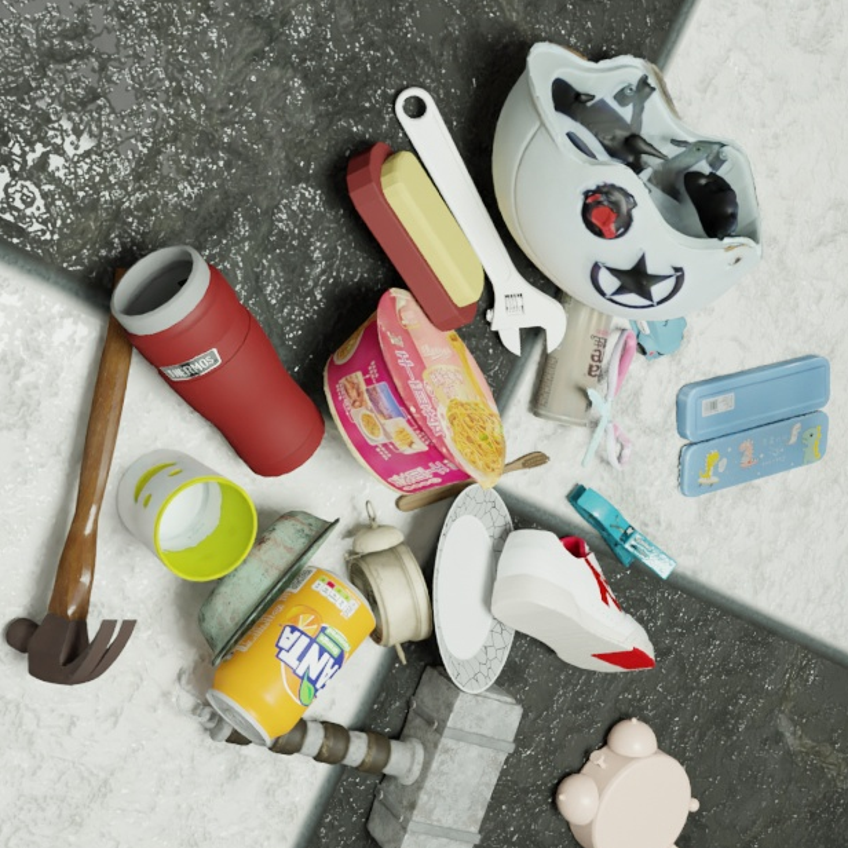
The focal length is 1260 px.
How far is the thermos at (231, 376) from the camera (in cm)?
99.3
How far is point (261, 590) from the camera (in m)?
1.020
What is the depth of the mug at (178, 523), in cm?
100.2
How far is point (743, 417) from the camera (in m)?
1.341
